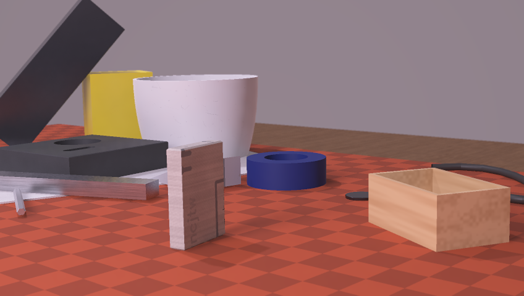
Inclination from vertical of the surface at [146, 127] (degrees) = 10
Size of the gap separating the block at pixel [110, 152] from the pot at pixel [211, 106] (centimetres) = 1.2
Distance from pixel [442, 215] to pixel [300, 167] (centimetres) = 17.0
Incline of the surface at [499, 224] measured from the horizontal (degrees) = 90
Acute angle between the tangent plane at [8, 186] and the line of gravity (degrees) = 0
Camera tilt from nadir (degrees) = 82
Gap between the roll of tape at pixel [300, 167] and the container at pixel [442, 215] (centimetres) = 10.2
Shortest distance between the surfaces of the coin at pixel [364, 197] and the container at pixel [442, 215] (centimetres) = 5.1
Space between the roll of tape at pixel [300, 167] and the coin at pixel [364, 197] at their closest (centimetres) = 3.5
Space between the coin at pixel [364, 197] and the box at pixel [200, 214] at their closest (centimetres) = 11.3
